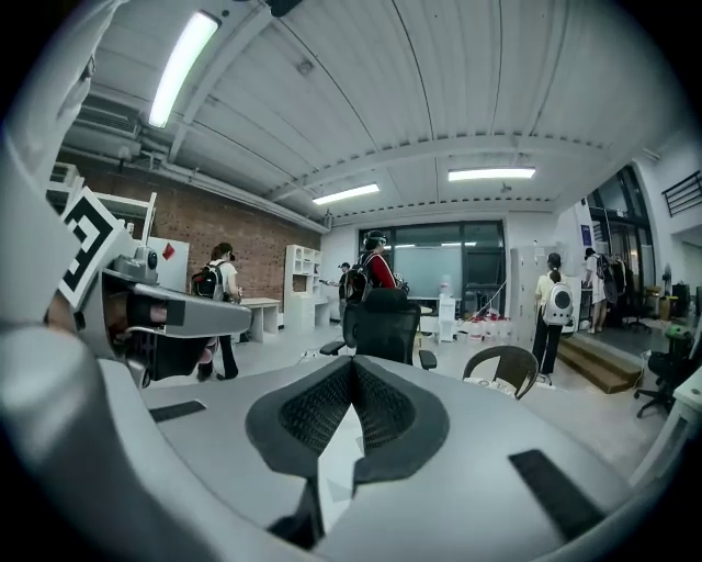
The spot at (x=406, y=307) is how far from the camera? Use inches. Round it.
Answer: ~47 inches.
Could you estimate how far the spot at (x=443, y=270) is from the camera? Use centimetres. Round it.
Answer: ~339 centimetres.
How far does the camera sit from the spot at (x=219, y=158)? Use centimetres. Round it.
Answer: ~181 centimetres.
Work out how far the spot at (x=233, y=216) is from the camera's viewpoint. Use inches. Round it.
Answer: ~102 inches.
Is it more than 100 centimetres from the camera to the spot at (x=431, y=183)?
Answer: Yes.
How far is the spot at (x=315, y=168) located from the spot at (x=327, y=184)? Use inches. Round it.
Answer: ~19 inches.
